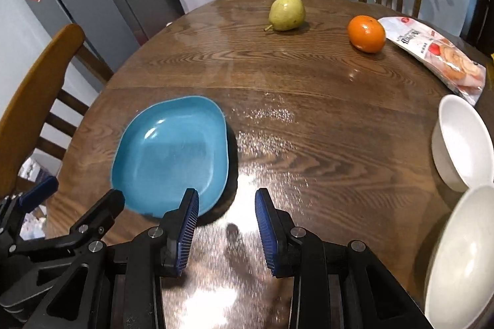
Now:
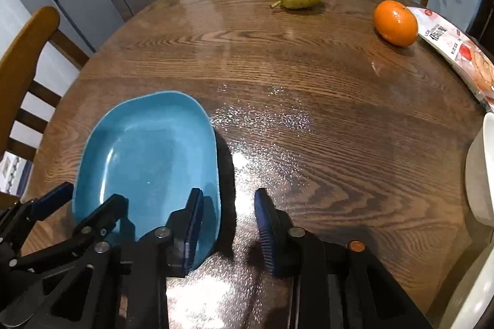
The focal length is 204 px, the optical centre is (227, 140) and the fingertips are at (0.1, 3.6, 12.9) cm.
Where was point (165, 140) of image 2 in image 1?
[187, 132]
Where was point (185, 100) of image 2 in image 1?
[203, 102]
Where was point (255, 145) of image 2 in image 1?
[250, 131]
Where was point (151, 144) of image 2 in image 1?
[176, 133]
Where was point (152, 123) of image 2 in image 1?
[177, 119]
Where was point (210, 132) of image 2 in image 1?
[222, 124]
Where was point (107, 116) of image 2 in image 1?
[139, 116]
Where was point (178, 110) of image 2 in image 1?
[198, 110]
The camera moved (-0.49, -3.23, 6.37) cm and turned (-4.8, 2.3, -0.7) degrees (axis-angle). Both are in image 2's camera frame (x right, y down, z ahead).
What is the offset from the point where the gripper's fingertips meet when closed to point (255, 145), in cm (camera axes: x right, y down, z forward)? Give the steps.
Same point in image 1: (250, 131)
Lens distortion: small
Without the rotation = (250, 131) rotated by (4.8, -2.3, 0.7) degrees = (242, 114)
Parallax in y = 114 - 145 = -31 px
Pixels from centre = 114 - 140 = -26 px
Depth = (focal length * move down - pixels from centre * move ahead) / parallax = (204 * (-3.23) - (-26) * 6.37) / (-31) = (-658.92 - (-165.62)) / (-31) = -493.3 / (-31) = 15.9 cm
Right of the camera = (x - centre x) * depth / focal length = (255 - 227) * 15.9 / 204 = 2.2 cm
Down from the camera = (y - centre y) * depth / focal length = (145 - 140) * 15.9 / 204 = 0.4 cm
From the fingertips = (right, down, depth) - fingertips = (2.2, 0.4, 15.9) - (0.1, 3.6, 12.9) = (2.1, -3.2, 3.0) cm
Between the fingers? no
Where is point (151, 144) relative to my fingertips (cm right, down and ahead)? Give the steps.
Same point in image 1: (176, 133)
Lens distortion: small
Without the rotation = (176, 133) rotated by (4.8, -2.3, 0.7) degrees = (167, 115)
Parallax in y = 115 - 144 = -29 px
Pixels from centre = 115 - 140 = -25 px
Depth = (focal length * move down - pixels from centre * move ahead) / parallax = (204 * (-3.23) - (-25) * 6.37) / (-29) = (-658.92 - (-159.25)) / (-29) = -499.67 / (-29) = 17.2 cm
Right of the camera: about -6.7 cm
Down from the camera: about 0.3 cm
From the fingertips = (right, down, depth) - fingertips = (-6.7, 0.3, 17.2) - (0.1, 3.6, 12.9) = (-6.8, -3.3, 4.3) cm
Between the fingers? no
